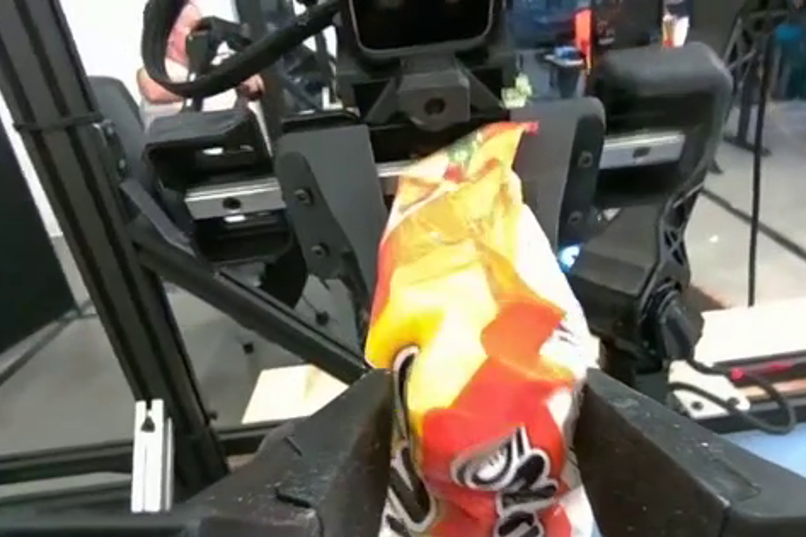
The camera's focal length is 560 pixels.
**Question:** Up or down in my own frame, to aim at the packet at (x=471, y=324)?
**Answer:** up

**Question:** what sideways move puts the gripper in line with the packet at (x=471, y=324)? I need it in mm. Positive means right.
**Answer:** -5

